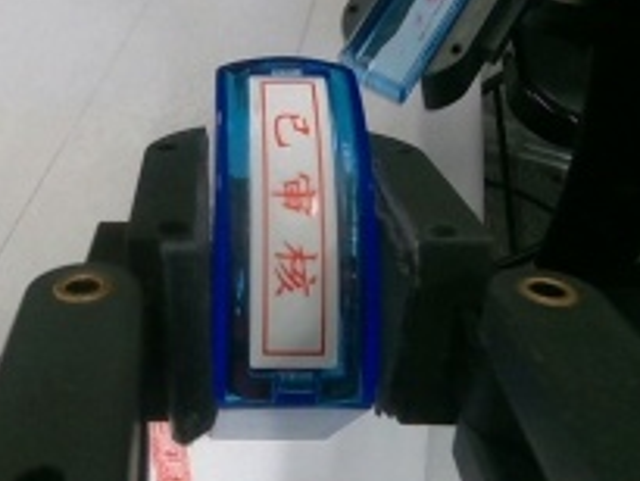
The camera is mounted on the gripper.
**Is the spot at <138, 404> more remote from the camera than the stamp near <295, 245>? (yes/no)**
no

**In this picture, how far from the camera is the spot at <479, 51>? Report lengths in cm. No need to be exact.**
Close to 20 centimetres.

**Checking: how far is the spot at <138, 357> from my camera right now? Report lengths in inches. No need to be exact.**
3 inches or so.

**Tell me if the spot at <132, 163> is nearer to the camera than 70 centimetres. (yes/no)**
yes

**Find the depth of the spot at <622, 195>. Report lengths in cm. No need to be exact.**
Approximately 45 centimetres.

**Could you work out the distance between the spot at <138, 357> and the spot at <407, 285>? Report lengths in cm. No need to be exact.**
Around 4 centimetres, point to point.

